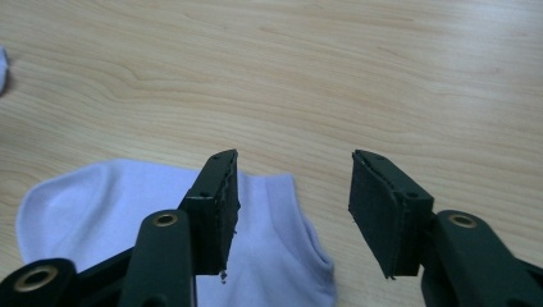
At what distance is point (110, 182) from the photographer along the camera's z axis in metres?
0.17

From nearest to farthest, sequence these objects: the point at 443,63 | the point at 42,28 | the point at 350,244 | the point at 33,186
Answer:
1. the point at 350,244
2. the point at 33,186
3. the point at 443,63
4. the point at 42,28

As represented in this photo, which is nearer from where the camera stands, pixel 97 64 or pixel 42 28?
pixel 97 64

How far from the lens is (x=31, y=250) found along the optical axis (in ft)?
0.50

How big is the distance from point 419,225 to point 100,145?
0.21 metres

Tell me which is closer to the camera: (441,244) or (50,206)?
(441,244)

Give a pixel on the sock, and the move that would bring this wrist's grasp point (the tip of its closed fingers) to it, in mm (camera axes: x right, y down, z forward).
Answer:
[128, 198], offset (-95, 21, 56)

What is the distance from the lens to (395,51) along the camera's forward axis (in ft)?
0.81

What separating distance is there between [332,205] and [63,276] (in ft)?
0.44

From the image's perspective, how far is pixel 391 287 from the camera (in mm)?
136

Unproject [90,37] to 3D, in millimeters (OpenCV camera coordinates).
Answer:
(-187, -120, 286)

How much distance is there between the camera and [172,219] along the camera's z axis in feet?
0.23

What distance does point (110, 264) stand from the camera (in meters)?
0.06

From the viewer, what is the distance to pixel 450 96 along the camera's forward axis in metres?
0.21

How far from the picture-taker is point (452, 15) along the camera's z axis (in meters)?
0.28

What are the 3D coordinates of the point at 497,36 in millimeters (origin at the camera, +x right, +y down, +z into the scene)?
(207, -107, 252)

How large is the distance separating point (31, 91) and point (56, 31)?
100 millimetres

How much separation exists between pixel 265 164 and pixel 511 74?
0.696ft
